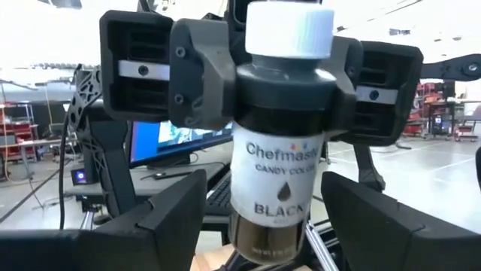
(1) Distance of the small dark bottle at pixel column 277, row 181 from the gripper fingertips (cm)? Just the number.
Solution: 2.4
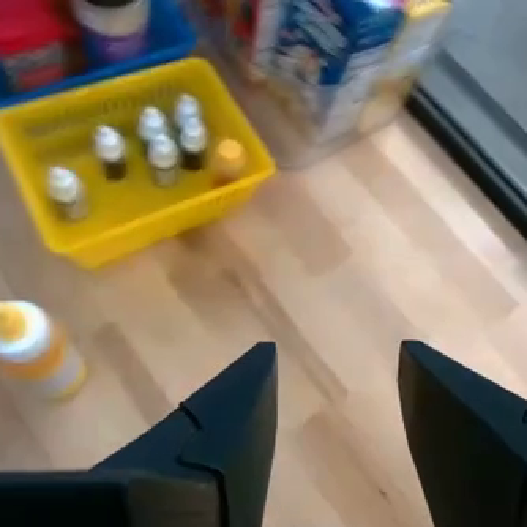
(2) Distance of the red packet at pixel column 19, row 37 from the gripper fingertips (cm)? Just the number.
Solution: 32.6
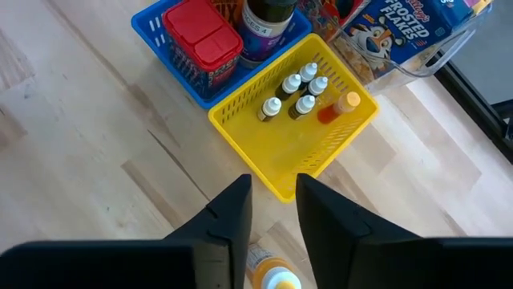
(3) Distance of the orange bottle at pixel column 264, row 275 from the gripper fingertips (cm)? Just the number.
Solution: 12.1
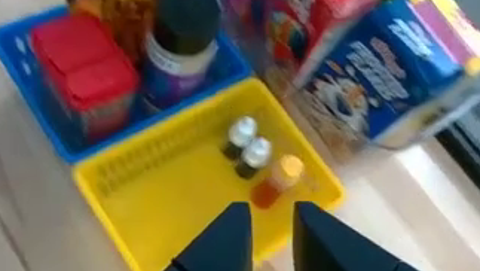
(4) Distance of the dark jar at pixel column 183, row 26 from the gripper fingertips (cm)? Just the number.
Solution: 21.3
